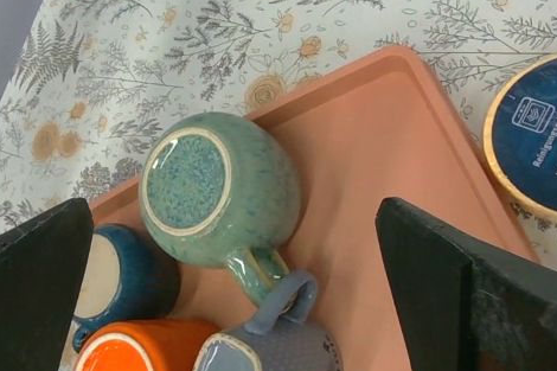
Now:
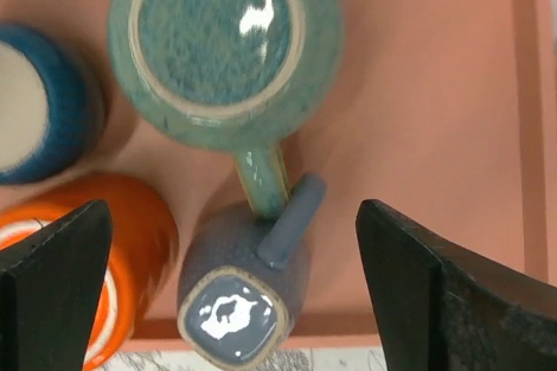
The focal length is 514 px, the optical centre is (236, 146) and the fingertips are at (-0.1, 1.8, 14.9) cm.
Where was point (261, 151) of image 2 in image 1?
[237, 252]
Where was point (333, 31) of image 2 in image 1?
[255, 158]
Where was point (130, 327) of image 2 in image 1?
out of view
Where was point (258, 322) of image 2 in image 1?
out of view
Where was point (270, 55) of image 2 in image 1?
[217, 185]
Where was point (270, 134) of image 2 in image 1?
[236, 237]
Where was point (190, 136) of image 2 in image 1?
[188, 253]
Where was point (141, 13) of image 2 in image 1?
[148, 185]
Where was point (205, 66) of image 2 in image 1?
[186, 205]
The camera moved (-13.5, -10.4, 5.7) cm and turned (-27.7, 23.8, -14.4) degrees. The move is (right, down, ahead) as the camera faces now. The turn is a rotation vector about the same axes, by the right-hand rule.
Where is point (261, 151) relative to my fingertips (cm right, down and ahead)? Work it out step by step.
Same point in image 1: (237, 252)
Lens distortion: small
Corrected for the turn = (237, 252) rotated by (27.7, -23.8, 14.4) degrees = (9, -39)
Shift in x = 9 - 261 = -252 px
Pixels from centre = 9 - 236 = -227 px
Depth = (focal length * move right - pixels from centre * move ahead) / shift = (514 * (-13.5) - (-227) * 5.7) / (-252) = (-6939 - (-1293.9)) / (-252) = -5645.1 / (-252) = 22.4 cm
Right of the camera = (x - centre x) * depth / focal length = (261 - 236) * 22.4 / 514 = 1.1 cm
Down from the camera = (y - centre y) * depth / focal length = (151 - 146) * 22.4 / 514 = 0.2 cm
From the fingertips = (right, down, depth) - fingertips = (1.1, 0.2, 22.4) - (-0.1, 1.8, 14.9) = (1.2, -1.6, 7.5) cm
Is that point where the fingertips would close? no
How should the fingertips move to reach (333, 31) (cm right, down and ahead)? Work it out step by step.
Same point in image 1: (255, 158)
Lens distortion: small
Corrected for the turn = (255, 158) rotated by (27.7, -23.8, 14.4) degrees = (50, -146)
Shift in x = 50 - 333 = -283 px
Pixels from centre = 50 - 236 = -186 px
Depth = (focal length * move right - pixels from centre * move ahead) / shift = (514 * (-13.5) - (-186) * 5.7) / (-283) = (-6939 - (-1060.2)) / (-283) = -5878.8 / (-283) = 20.8 cm
Right of the camera = (x - centre x) * depth / focal length = (333 - 236) * 20.8 / 514 = 3.9 cm
Down from the camera = (y - centre y) * depth / focal length = (31 - 146) * 20.8 / 514 = -4.7 cm
From the fingertips = (right, down, depth) - fingertips = (3.9, -4.7, 20.8) - (-0.1, 1.8, 14.9) = (4.0, -6.5, 5.9) cm
Is that point where the fingertips would close? no
